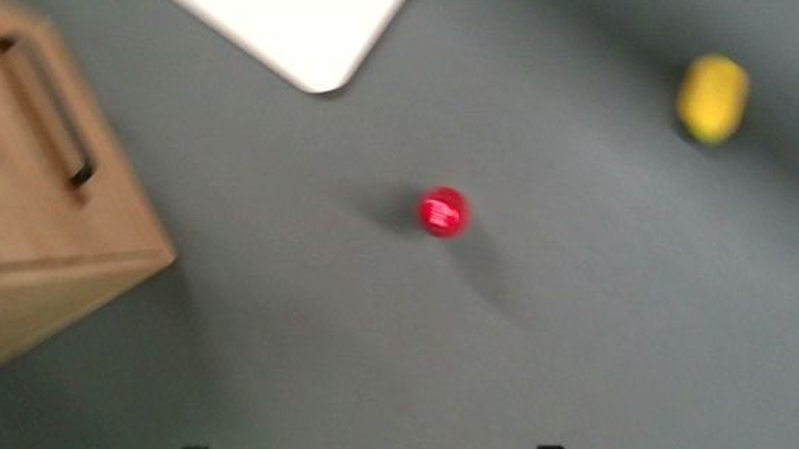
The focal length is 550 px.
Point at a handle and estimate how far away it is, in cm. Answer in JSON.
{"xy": [29, 72], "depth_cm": 59.4}
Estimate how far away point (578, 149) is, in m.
0.639
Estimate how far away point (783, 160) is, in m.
0.617
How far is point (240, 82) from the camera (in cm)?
67.0
